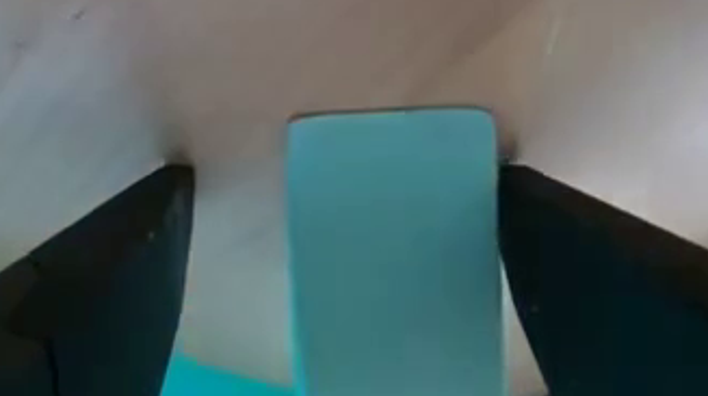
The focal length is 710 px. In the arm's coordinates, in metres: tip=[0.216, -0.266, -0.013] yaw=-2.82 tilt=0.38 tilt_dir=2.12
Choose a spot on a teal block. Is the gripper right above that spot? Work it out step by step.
Teal block: at (388, 169)
Spot straight below the gripper: (326, 217)
Error right in the picture ~ 0.008 m
Error up in the picture ~ 0.013 m
Picture right, in the arm's axes = (cos(yaw), sin(yaw)) = (cos(-2.82), sin(-2.82)) = (-0.949, -0.316)
Picture up, in the arm's axes = (-sin(yaw), cos(yaw)) = (0.316, -0.949)
Move = error right * picture right + error up * picture up = 0.008 * (-0.949, -0.316) + 0.013 * (0.316, -0.949) = (-0.003, -0.015) m
Target = tip + move = (0.216, -0.266) + (-0.003, -0.015) = (0.213, -0.281) m
Length of the move = sqrt((-0.003)**2 + (-0.015)**2) = 0.015 m
Lined up (within 0.02 m)? 0.015 < 0.02, so yes
